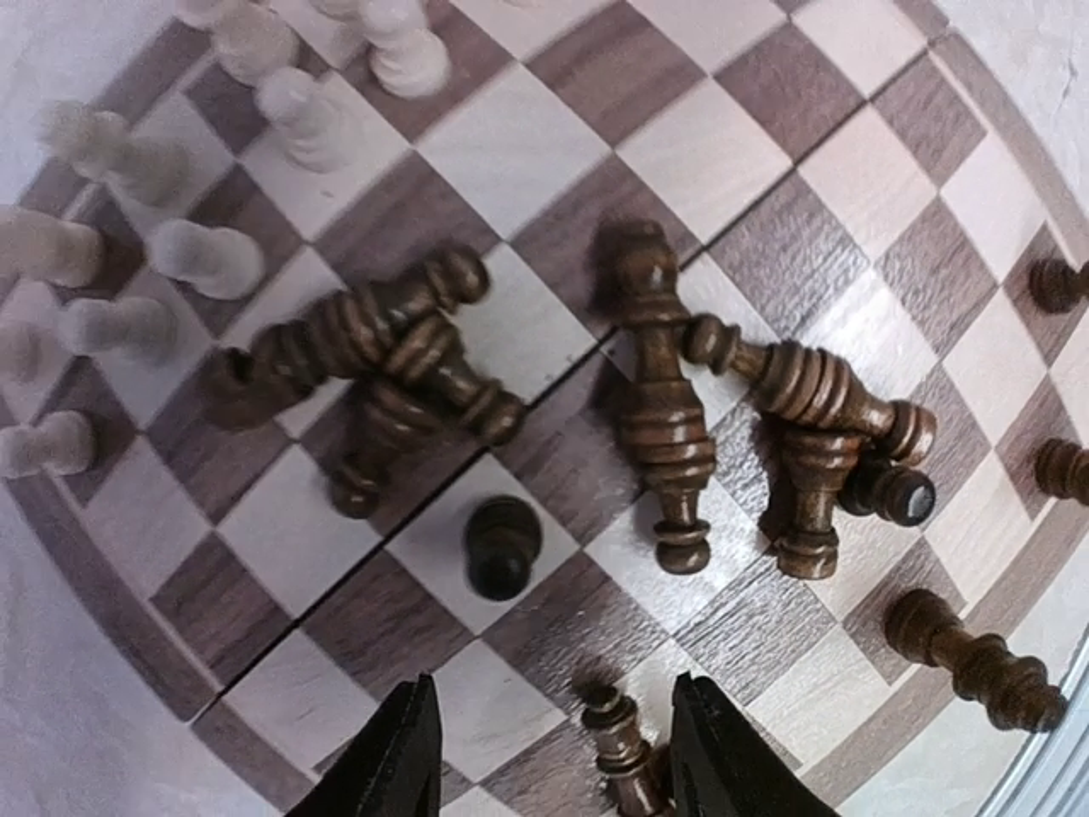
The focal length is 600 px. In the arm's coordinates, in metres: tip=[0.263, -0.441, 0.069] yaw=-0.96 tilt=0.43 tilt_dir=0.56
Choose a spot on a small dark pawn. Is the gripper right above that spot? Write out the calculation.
Small dark pawn: at (1057, 285)
Going straight down, the gripper lands at: (549, 638)
Error right in the image ≈ 0.135 m
Error up in the image ≈ 0.081 m
Image right, in the arm's axes = (cos(yaw), sin(yaw)) = (cos(-0.96), sin(-0.96)) = (0.574, -0.819)
Image up, in the arm's axes = (-sin(yaw), cos(yaw)) = (0.819, 0.574)
Move = error right × image right + error up × image up = 0.135 × (0.574, -0.819) + 0.081 × (0.819, 0.574) = (0.144, -0.064) m
New position = tip + move = (0.263, -0.441) + (0.144, -0.064) = (0.407, -0.505) m
Distance to move = √(0.144² + (-0.064)²) = 0.158 m
Lined up (within 0.02 m)? 0.158 ≥ 0.02, so no
